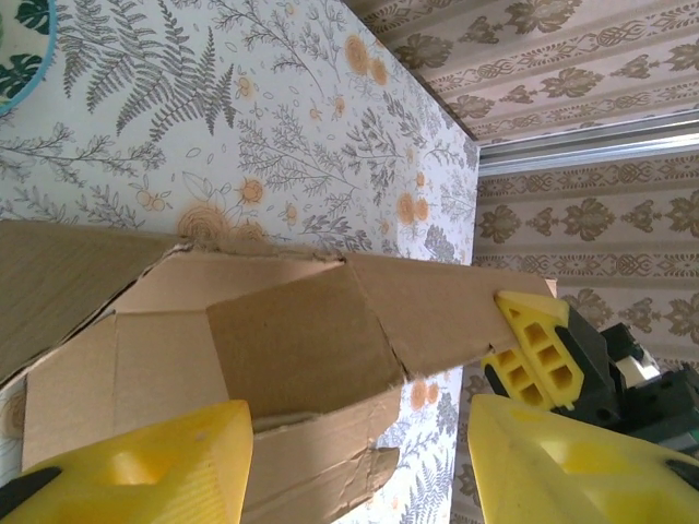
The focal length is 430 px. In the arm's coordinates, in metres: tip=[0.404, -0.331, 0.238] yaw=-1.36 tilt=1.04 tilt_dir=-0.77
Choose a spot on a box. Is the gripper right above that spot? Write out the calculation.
Box: at (132, 330)
Spot straight below the gripper: (260, 396)
Offset right in the image ≈ 0.055 m (as if seen from straight overhead; perspective puts the point's pixel left of the landing spot)
Offset up in the image ≈ 0.003 m
Image right, in the arm's axes = (cos(yaw), sin(yaw)) = (cos(-1.36), sin(-1.36)) = (0.209, -0.978)
Image up, in the arm's axes = (-sin(yaw), cos(yaw)) = (0.978, 0.209)
Move = offset right × image right + offset up × image up = 0.055 × (0.209, -0.978) + 0.003 × (0.978, 0.209) = (0.014, -0.053) m
New position = tip + move = (0.404, -0.331) + (0.014, -0.053) = (0.418, -0.384) m
Length of the move = √(0.014² + (-0.053)²) = 0.055 m
Lined up (within 0.02 m)? 0.055 ≥ 0.02, so no
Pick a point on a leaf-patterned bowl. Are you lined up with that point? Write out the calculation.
Leaf-patterned bowl: at (27, 21)
Spot straight below the gripper: (260, 396)
Offset right in the image ≈ -0.016 m
Offset up in the image ≈ 0.145 m
Image right, in the arm's axes = (cos(yaw), sin(yaw)) = (cos(-1.36), sin(-1.36)) = (0.209, -0.978)
Image up, in the arm's axes = (-sin(yaw), cos(yaw)) = (0.978, 0.209)
Move = offset right × image right + offset up × image up = -0.016 × (0.209, -0.978) + 0.145 × (0.978, 0.209) = (0.138, 0.046) m
New position = tip + move = (0.404, -0.331) + (0.138, 0.046) = (0.542, -0.285) m
Length of the move = √(0.138² + 0.046²) = 0.145 m
Lined up (within 0.02 m)? 0.145 ≥ 0.02, so no
